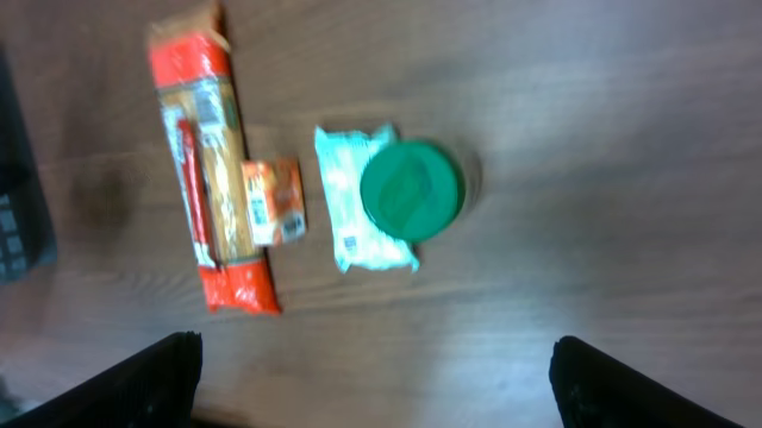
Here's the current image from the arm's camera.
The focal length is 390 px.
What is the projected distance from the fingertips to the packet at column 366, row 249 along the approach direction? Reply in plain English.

Measured along the approach axis, the fingertips are short of the packet at column 366, row 249 by 8.8 inches.

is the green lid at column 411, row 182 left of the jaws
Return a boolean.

False

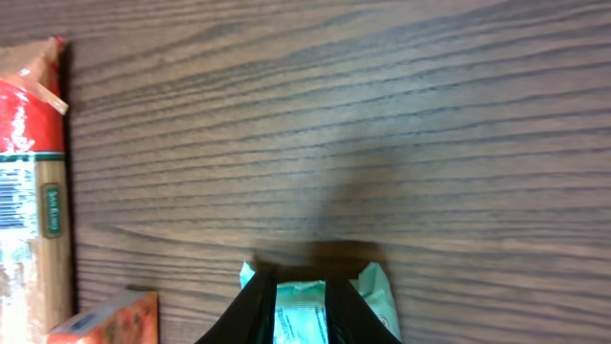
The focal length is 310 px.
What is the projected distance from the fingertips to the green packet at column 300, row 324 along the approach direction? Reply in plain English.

Measured along the approach axis, the fingertips are short of the green packet at column 300, row 324 by 1.0 inches.

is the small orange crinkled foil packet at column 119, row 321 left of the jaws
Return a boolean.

True

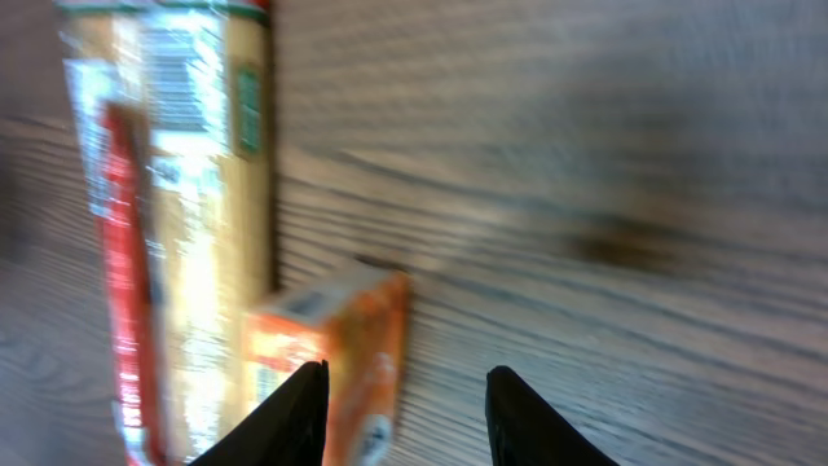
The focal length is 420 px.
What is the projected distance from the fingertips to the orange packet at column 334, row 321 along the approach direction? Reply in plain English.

Measured along the approach axis, the fingertips are short of the orange packet at column 334, row 321 by 0.7 inches.

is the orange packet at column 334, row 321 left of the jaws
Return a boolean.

True

